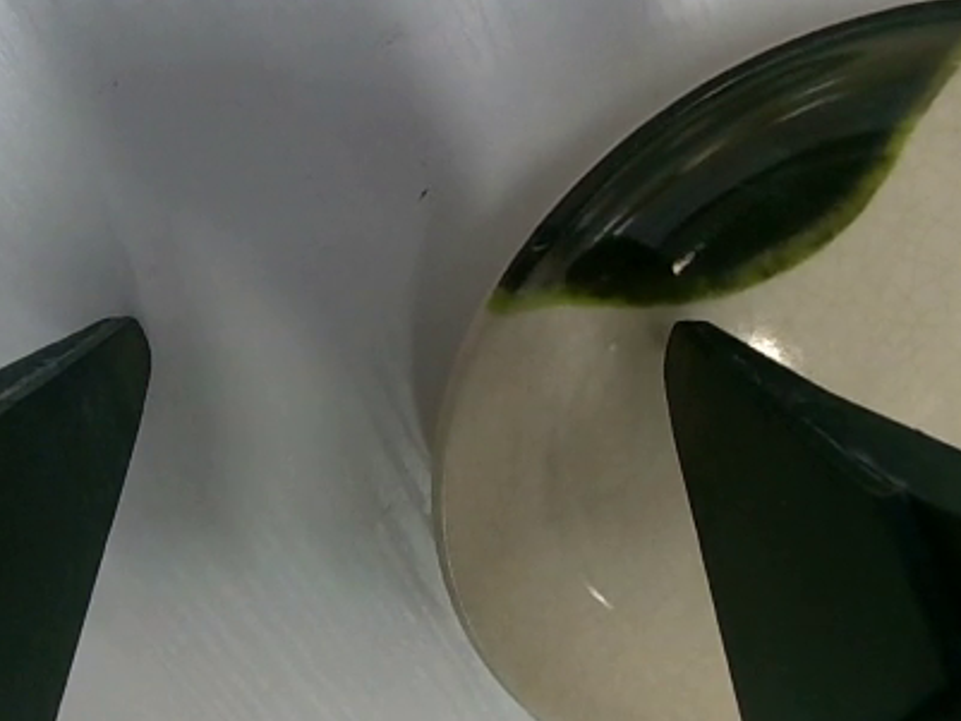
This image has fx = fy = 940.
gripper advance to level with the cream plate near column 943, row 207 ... 1.4 cm
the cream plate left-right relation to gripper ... right
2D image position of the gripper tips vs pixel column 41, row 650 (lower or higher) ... higher
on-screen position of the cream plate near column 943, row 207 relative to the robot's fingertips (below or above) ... above
